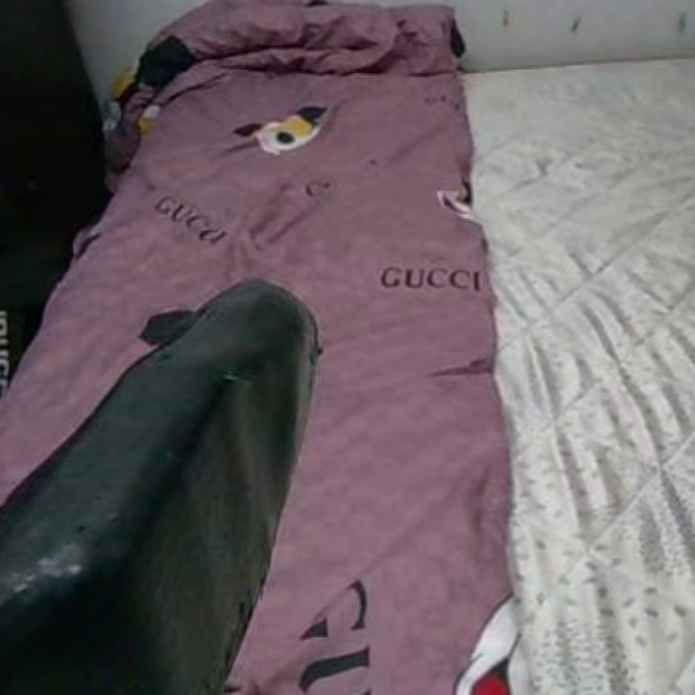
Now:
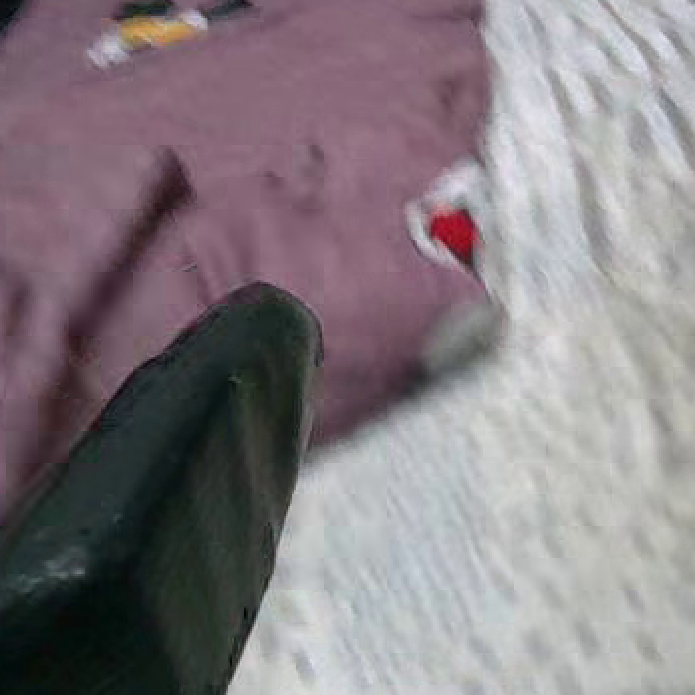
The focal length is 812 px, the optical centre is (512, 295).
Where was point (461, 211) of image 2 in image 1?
[500, 674]
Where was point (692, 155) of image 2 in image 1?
out of view
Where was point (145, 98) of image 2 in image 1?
hidden
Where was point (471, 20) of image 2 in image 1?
[488, 372]
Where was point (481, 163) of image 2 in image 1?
[512, 595]
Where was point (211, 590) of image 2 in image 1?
on the gripper
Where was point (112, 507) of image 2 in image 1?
on the gripper
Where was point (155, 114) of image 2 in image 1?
hidden
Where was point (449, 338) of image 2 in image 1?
out of view
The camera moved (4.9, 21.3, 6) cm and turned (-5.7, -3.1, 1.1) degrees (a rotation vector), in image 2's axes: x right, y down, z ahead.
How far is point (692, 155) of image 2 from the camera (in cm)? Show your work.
Same point in image 1: out of view, so can't triangulate
Estimated depth: about 48.5 cm
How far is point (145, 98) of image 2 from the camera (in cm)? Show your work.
Same point in image 1: hidden, so can't triangulate
Estimated depth: about 57.2 cm
